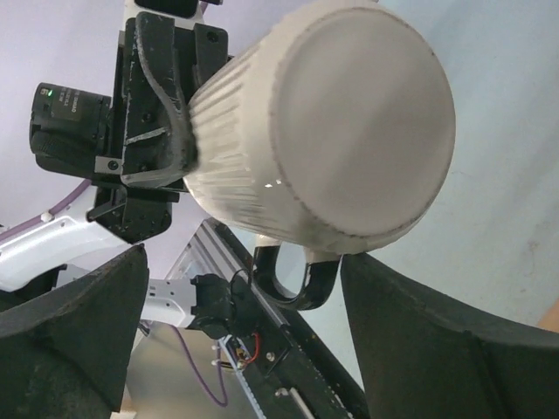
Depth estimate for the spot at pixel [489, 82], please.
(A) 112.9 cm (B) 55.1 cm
B
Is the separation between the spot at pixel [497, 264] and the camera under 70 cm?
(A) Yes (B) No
A
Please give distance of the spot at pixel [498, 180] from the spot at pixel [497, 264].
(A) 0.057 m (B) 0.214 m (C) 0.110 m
C
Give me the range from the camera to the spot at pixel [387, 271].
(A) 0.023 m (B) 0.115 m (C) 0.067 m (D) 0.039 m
B
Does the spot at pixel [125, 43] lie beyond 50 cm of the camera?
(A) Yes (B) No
B
